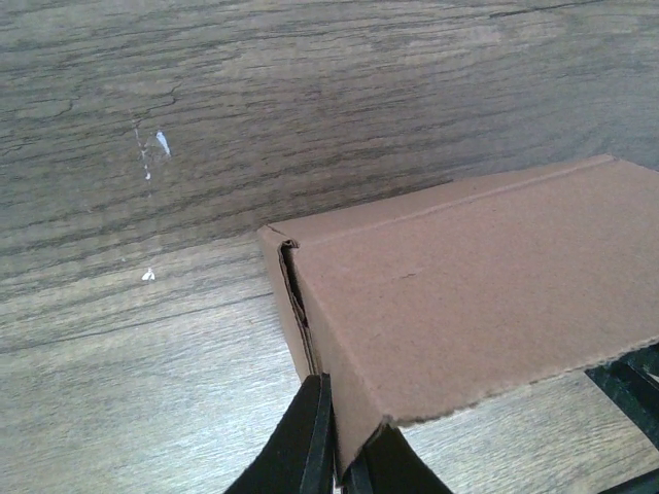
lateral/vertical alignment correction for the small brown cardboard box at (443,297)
right: 2 cm and up: 3 cm
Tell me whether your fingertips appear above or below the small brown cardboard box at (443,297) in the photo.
below
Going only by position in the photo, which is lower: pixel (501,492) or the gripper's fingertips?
pixel (501,492)
